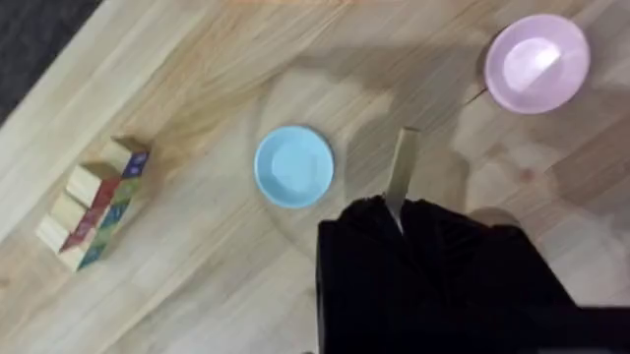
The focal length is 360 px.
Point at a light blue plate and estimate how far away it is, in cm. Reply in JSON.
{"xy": [293, 163], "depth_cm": 35.8}
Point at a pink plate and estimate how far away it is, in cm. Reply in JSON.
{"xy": [538, 53], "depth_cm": 30.4}
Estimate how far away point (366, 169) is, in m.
0.349
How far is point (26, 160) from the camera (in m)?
0.416
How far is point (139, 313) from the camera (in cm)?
42.1
